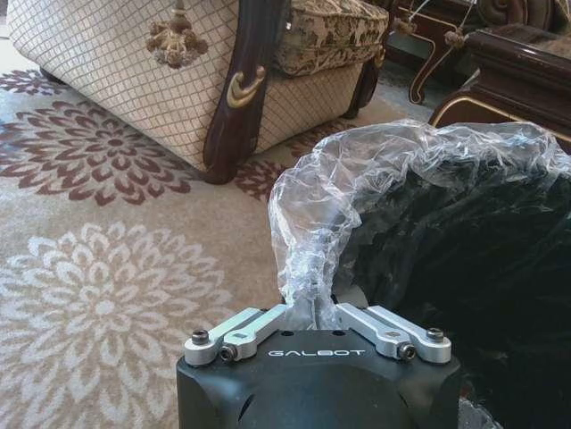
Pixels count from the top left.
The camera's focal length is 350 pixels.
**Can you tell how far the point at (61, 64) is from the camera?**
1.010 m

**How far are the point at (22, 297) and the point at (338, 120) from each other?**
1.215 m

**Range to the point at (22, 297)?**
0.582 m

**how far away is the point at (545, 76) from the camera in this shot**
0.530 m

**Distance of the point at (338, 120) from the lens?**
1.453 m

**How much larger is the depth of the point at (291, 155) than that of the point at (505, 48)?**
0.616 m

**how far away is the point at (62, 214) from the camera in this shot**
0.738 m

